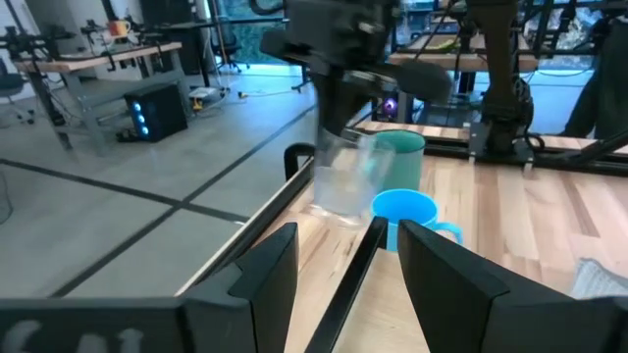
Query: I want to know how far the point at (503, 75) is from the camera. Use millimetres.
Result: 550 millimetres
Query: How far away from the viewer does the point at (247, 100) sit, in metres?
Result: 4.314 metres
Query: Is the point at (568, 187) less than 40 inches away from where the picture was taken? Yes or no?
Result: yes
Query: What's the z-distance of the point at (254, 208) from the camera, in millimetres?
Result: 2095 millimetres
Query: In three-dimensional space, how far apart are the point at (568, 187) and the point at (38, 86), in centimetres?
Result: 388.2 centimetres
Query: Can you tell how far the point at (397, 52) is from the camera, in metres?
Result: 2.018 metres
